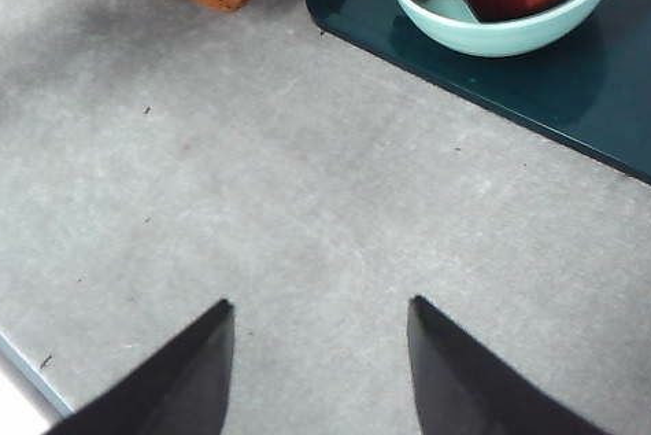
**Question:** Moving sideways at a steady speed, the dark green tray at (640, 89) would exit the picture slowest by heading which way, left or right?
**Answer:** Left.

**Question:** Going by the picture, should the dark green tray at (640, 89) be shifted left or right to make it less off-centre?
**Answer:** Left.

